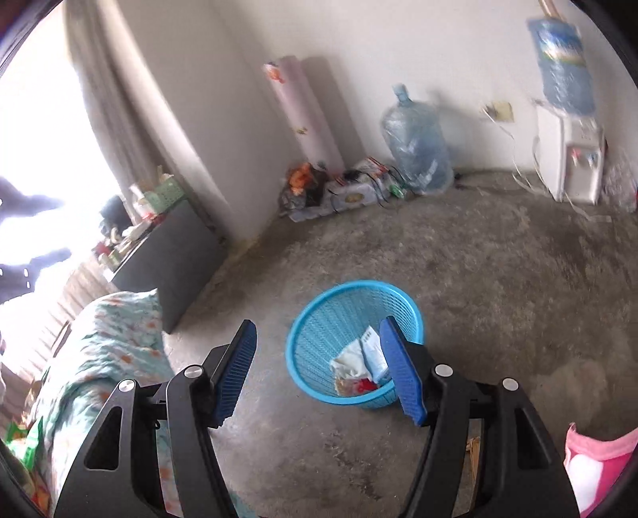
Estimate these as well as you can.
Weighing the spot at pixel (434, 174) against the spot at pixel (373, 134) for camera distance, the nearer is the spot at pixel (434, 174).
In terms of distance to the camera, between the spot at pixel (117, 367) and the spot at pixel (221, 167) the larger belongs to the spot at pixel (221, 167).
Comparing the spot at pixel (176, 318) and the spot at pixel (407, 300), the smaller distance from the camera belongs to the spot at pixel (407, 300).
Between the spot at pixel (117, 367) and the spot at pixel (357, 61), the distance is 137.9 centimeters.
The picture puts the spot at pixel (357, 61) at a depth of 86.8 centimeters.
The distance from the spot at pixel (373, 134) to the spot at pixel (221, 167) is 79.8 centimeters.
